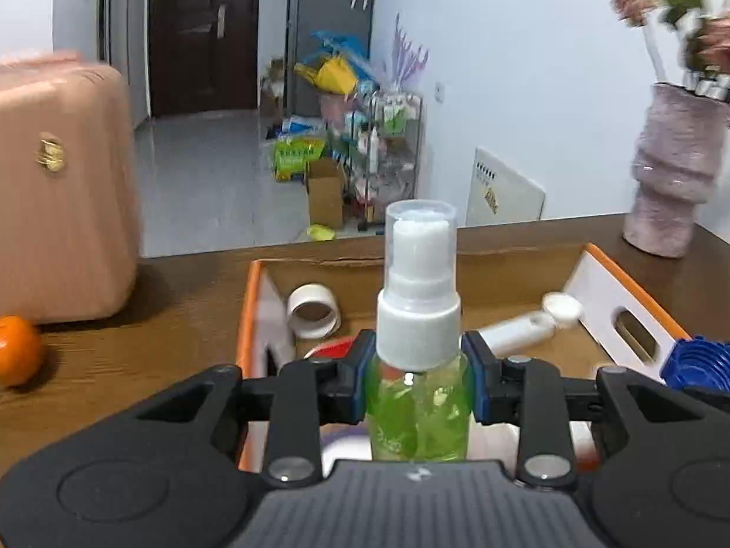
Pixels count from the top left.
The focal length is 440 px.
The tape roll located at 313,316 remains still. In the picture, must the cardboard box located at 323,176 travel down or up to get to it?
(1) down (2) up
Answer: 1
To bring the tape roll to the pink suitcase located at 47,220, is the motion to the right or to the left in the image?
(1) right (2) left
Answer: 2
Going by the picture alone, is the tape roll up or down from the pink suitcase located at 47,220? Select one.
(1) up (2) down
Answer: 2
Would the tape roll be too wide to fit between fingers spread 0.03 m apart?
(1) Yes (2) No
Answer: 1
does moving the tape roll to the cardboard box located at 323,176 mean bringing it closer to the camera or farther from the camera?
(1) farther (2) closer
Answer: 1
